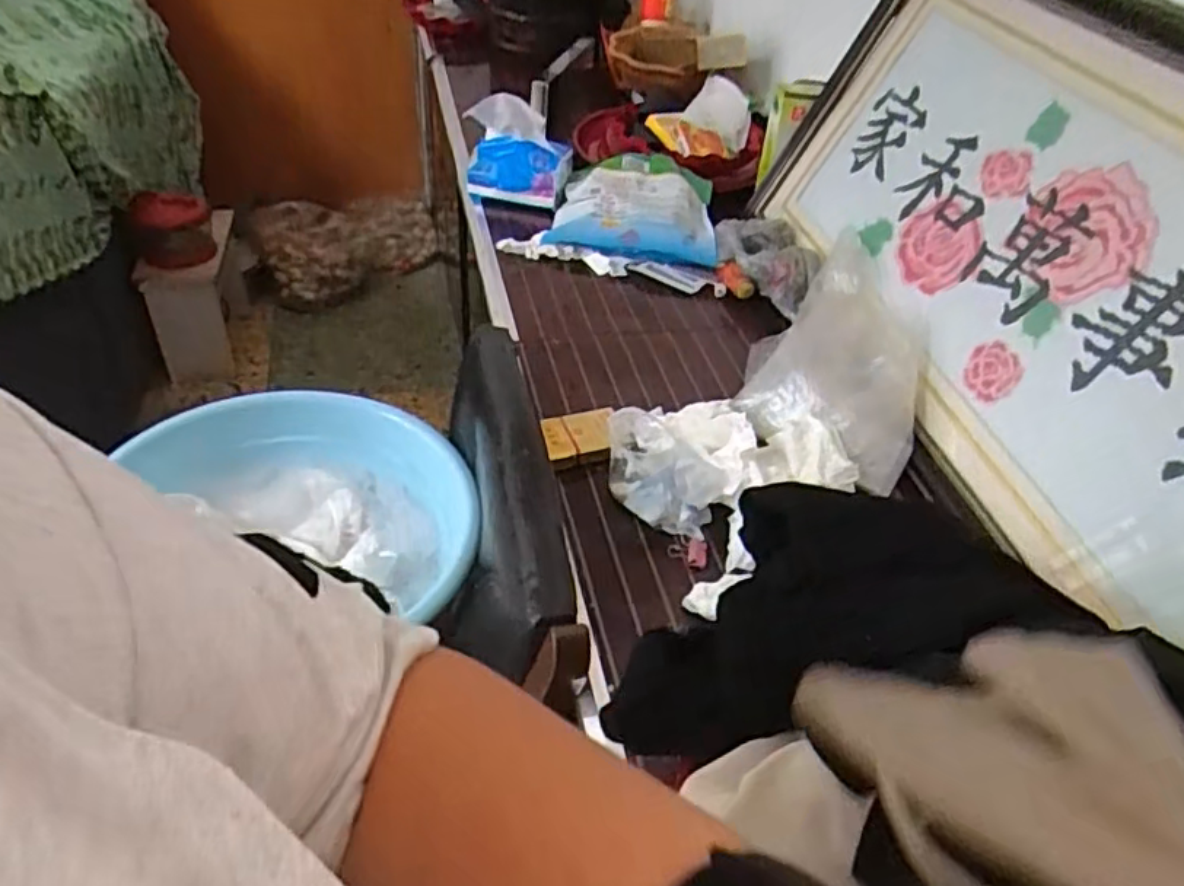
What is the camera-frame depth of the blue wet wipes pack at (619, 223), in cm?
112.7
